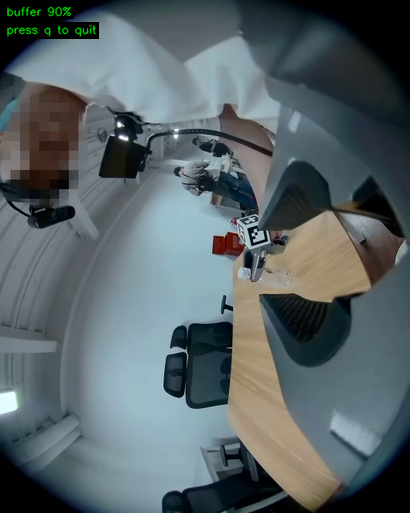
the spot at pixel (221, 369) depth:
83.4 centimetres
